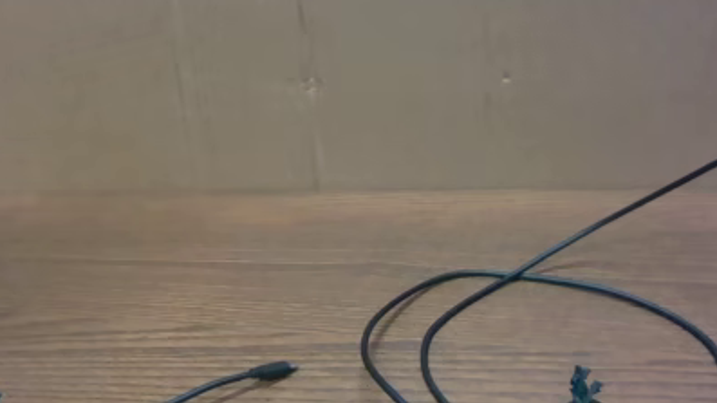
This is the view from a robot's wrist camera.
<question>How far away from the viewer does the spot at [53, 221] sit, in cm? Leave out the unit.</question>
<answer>64</answer>
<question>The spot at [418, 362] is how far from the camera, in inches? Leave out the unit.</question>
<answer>15</answer>
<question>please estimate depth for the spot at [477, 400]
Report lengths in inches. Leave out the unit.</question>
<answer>14</answer>
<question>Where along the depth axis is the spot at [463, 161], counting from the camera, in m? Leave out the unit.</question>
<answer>0.62</answer>
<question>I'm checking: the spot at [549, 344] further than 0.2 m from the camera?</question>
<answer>yes</answer>
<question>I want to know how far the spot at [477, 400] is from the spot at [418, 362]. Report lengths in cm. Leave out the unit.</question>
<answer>5</answer>
